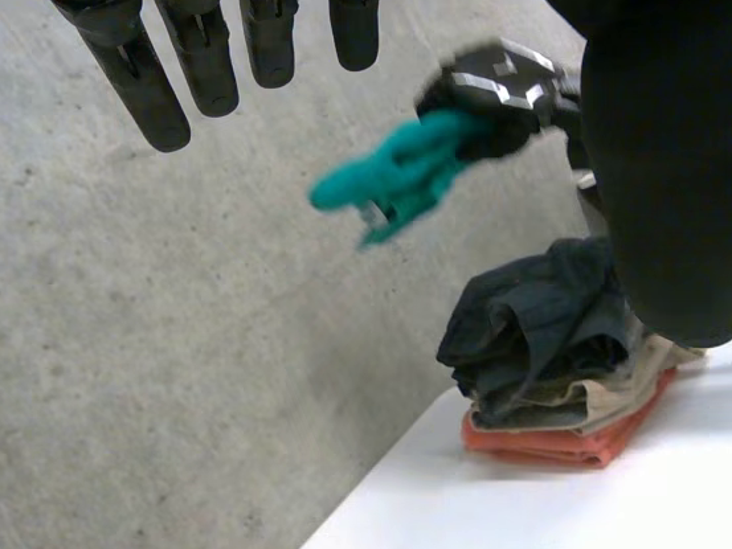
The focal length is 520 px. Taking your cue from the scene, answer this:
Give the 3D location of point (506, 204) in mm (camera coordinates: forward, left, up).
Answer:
(1314, -356, 179)

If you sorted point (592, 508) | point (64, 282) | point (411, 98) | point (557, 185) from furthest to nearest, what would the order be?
point (557, 185) > point (411, 98) > point (64, 282) > point (592, 508)

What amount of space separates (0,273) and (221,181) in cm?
31.2

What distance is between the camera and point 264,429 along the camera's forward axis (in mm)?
708

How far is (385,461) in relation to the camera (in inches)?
31.83

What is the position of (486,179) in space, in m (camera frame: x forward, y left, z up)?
(1.282, -0.299, 0.237)

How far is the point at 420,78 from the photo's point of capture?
1211 mm

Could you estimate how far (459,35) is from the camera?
55.23 inches

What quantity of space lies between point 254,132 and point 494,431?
1.903 ft

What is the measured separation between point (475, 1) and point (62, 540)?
161.2 cm

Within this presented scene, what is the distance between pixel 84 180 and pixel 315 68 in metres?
0.51

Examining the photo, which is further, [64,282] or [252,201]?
[252,201]

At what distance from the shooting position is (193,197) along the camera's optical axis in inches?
28.94

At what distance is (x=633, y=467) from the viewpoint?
1.647 feet

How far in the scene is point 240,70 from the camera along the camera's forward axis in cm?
85.4

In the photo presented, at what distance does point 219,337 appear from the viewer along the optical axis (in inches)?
27.56

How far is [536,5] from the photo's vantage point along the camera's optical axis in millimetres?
1876

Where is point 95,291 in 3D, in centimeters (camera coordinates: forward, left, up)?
(61.4, 31.9, -2.0)

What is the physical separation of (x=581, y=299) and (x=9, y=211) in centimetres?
61.5

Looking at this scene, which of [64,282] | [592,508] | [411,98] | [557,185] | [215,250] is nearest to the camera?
[592,508]

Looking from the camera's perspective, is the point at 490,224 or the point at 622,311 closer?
the point at 622,311

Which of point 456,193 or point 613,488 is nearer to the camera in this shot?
point 613,488

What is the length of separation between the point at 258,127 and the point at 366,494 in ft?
1.94
